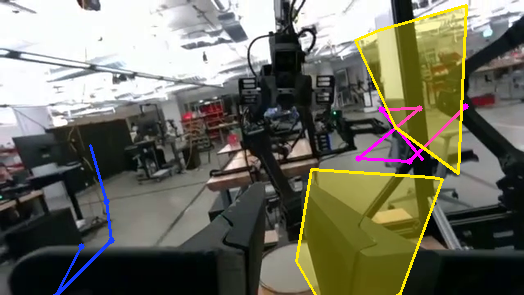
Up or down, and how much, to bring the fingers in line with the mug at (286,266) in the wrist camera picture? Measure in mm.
Approximately 174 mm down.
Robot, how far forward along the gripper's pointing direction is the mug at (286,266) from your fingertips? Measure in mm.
The mug at (286,266): 142 mm.
